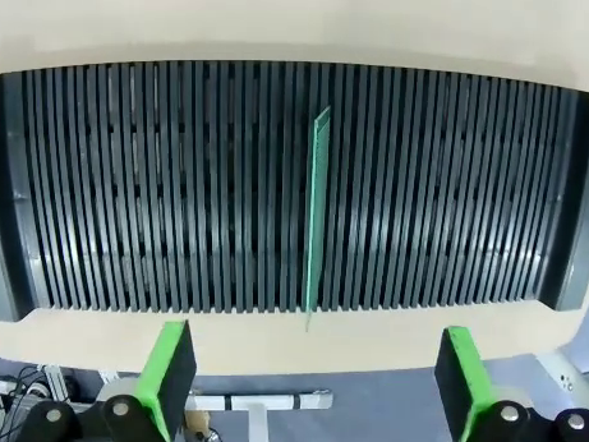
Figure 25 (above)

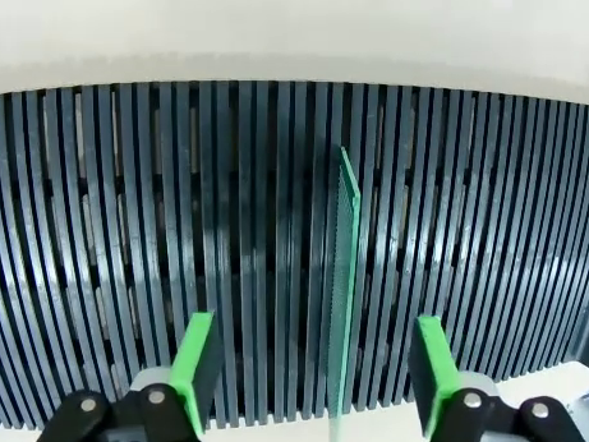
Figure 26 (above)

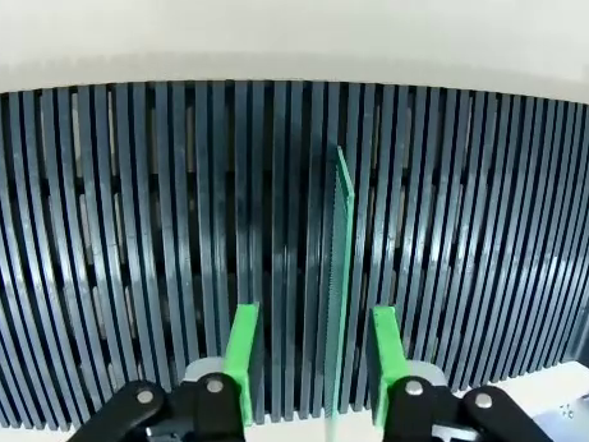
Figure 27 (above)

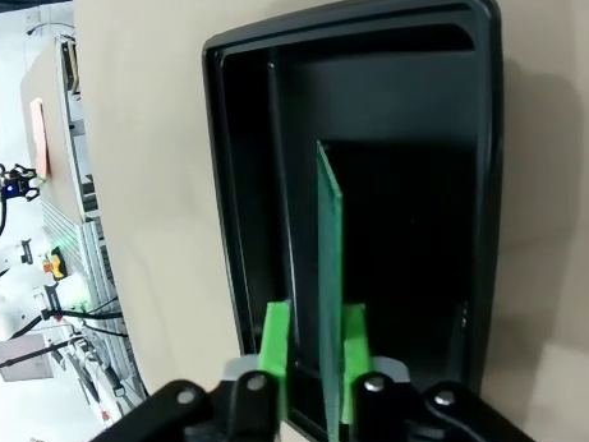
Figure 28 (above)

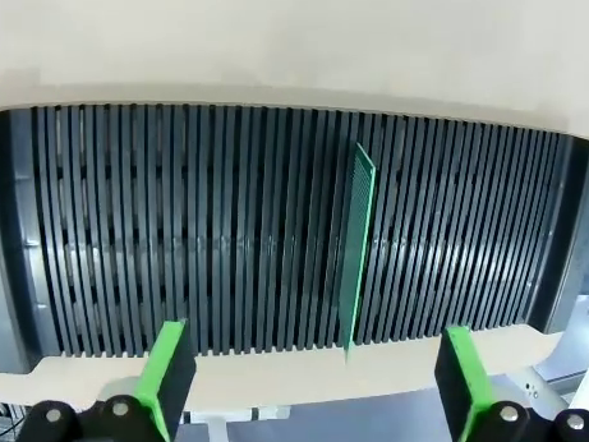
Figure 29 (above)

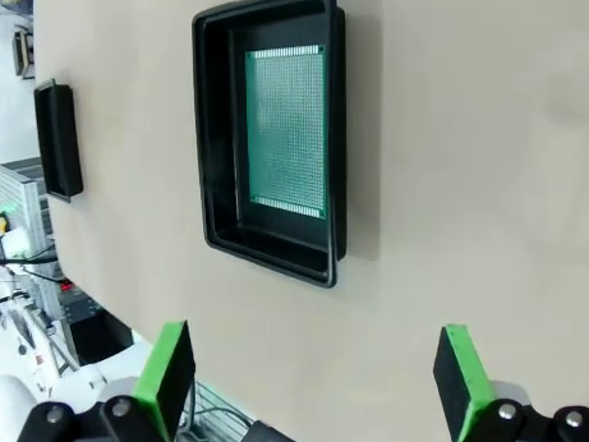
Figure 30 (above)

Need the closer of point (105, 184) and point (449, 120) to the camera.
Point (449, 120)
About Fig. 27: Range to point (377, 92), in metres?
Roughly 0.194 m
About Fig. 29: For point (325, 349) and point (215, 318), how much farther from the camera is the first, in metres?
Roughly 0.057 m
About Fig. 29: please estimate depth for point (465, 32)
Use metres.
Roughly 0.304 m
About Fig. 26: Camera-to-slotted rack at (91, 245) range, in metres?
Roughly 0.187 m
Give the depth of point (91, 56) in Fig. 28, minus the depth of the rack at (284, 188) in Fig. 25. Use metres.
0.128 m
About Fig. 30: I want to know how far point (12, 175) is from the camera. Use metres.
Roughly 1.789 m
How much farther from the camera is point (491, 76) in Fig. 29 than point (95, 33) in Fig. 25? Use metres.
0.046 m
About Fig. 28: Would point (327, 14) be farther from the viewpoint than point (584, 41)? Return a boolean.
True
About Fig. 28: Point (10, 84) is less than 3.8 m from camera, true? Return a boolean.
True
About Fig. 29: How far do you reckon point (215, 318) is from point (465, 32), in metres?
Roughly 0.278 m
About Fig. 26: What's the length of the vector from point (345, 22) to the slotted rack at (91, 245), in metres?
Roughly 0.154 m
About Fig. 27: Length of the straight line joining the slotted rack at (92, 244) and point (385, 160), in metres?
Roughly 0.134 m
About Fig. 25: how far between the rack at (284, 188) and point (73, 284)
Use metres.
Roughly 0.173 m
